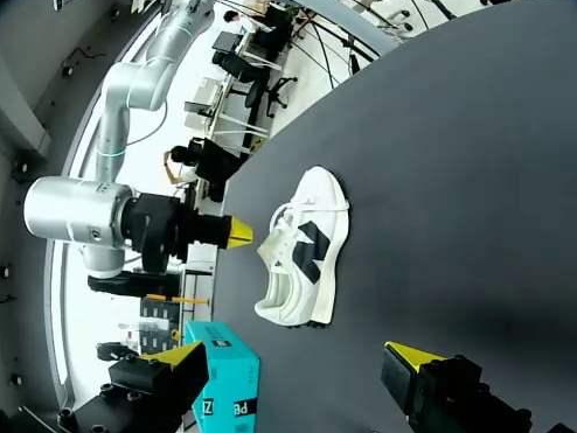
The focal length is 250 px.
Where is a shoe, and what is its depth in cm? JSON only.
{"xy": [310, 229], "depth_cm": 40.0}
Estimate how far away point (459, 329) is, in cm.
22.4
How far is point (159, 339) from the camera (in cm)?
259.2
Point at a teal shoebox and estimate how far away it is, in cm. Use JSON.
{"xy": [226, 402], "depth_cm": 56.4}
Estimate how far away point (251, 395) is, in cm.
60.7
